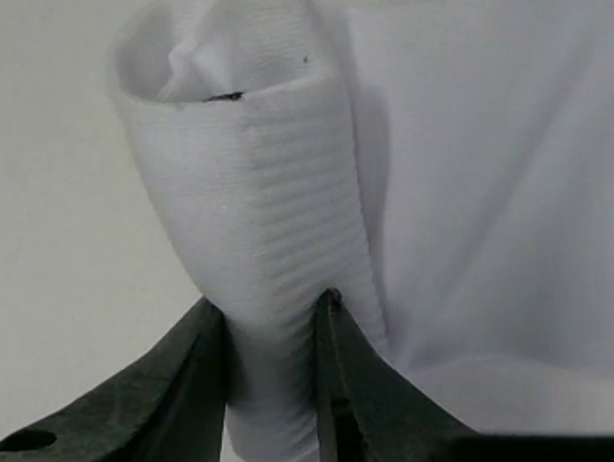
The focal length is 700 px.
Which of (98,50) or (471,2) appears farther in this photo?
(98,50)

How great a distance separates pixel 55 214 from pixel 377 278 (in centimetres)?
8.5

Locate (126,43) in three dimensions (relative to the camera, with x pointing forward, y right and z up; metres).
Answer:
(0.144, -0.037, 0.039)

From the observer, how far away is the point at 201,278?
127 mm

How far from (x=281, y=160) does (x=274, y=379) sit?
0.04m

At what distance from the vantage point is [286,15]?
13.6 cm

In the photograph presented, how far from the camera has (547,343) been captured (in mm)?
151

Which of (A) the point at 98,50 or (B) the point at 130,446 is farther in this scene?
(A) the point at 98,50

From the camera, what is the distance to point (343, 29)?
14.2cm

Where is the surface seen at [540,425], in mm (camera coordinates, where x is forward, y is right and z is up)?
(158, 53, -44)

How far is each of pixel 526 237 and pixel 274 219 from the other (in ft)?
0.18

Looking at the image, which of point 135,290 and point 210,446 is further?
point 135,290

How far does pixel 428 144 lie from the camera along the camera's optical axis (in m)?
0.14

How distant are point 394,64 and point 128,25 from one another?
6.0cm

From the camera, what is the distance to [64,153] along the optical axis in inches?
6.81

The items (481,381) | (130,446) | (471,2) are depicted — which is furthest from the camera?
(481,381)

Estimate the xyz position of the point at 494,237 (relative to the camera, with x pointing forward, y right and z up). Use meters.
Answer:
(0.147, 0.039, -0.001)

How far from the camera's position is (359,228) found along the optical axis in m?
0.14

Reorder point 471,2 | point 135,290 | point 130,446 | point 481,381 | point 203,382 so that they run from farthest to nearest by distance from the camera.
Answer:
point 135,290 > point 481,381 > point 471,2 > point 203,382 > point 130,446

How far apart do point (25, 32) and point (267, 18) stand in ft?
0.22

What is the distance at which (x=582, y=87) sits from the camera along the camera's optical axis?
0.434 feet

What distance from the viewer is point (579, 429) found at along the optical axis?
15.6 cm

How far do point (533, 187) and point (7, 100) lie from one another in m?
0.13
